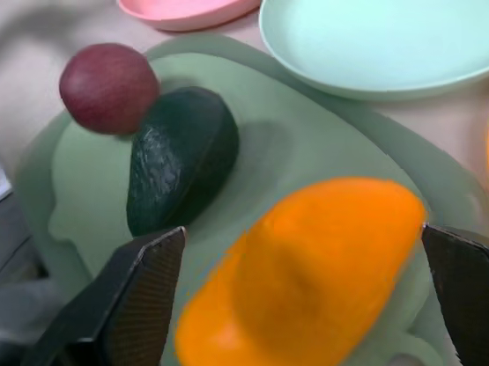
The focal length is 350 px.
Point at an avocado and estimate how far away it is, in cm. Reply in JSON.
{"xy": [184, 151], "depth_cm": 17.4}
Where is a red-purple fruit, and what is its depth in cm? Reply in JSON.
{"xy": [108, 85], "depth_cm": 21.4}
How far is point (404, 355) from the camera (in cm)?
14.5
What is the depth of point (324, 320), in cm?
11.2
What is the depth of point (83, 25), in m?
0.355
